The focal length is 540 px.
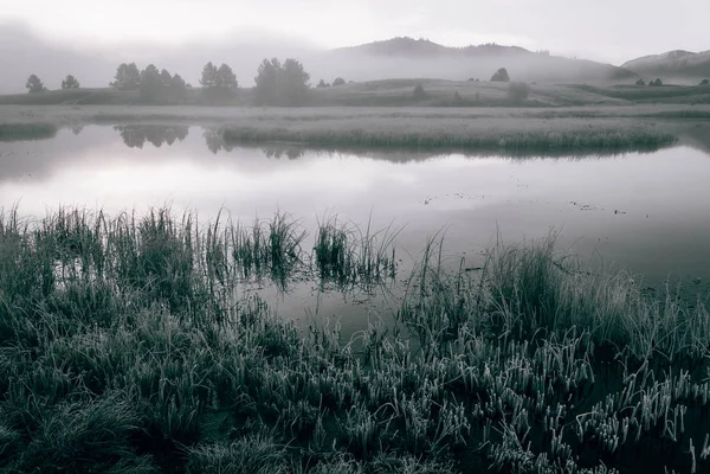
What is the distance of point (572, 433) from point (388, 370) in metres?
1.92

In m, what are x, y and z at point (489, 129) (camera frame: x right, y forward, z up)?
(8.98, 35.91, 7.16)

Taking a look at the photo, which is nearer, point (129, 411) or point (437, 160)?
point (129, 411)

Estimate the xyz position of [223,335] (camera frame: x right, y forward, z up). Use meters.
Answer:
(-1.60, 6.51, -1.20)

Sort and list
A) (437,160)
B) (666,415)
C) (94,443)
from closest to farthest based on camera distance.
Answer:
(94,443)
(666,415)
(437,160)

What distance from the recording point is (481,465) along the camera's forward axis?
16.0ft

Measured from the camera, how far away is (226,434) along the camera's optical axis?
17.0 ft

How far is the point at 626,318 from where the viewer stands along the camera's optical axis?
7.07 metres

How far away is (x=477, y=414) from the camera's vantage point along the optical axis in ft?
18.1

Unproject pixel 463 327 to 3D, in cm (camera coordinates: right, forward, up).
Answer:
(137, 680, -115)

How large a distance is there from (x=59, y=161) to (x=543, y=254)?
25392 millimetres

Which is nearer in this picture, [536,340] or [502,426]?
[502,426]

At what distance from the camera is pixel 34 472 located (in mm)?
4121

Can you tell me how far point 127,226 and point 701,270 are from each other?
10.8 metres

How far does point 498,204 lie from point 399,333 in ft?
34.4

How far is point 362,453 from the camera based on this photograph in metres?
4.90

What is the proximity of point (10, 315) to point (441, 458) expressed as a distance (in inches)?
222

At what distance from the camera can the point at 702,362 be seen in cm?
659

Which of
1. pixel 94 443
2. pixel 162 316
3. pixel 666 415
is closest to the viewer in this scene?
pixel 94 443

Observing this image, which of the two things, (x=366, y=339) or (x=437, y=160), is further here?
(x=437, y=160)

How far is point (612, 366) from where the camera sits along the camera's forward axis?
21.5 ft

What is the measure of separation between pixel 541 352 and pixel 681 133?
41.5 metres

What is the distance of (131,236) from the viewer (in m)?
10.1
